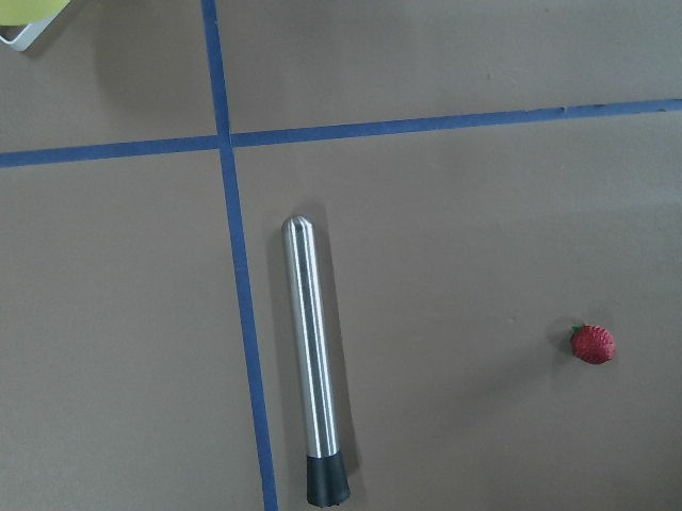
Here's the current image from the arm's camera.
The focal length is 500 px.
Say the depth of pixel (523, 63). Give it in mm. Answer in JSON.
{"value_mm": 388}
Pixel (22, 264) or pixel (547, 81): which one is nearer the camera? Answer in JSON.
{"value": "pixel (22, 264)"}
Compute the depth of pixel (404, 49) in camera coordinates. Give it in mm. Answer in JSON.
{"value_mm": 374}
